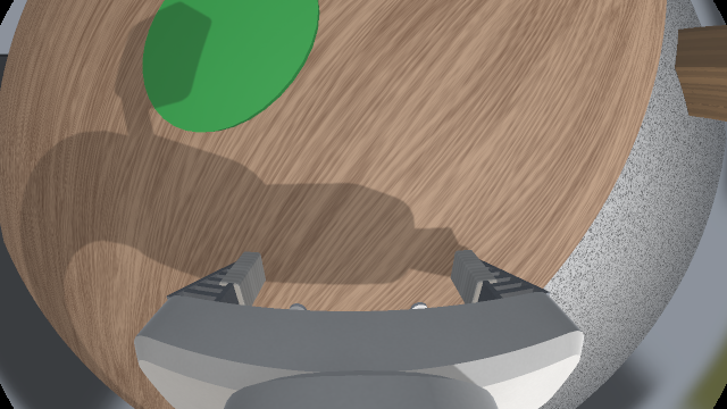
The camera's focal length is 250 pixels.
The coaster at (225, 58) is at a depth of 3 in.
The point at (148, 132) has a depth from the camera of 4 in.
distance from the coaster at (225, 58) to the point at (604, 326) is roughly 101 in
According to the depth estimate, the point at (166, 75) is 3 in from the camera.
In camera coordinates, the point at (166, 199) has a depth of 4 in.
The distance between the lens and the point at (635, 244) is 39 in.
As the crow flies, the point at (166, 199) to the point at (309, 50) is 4 in.
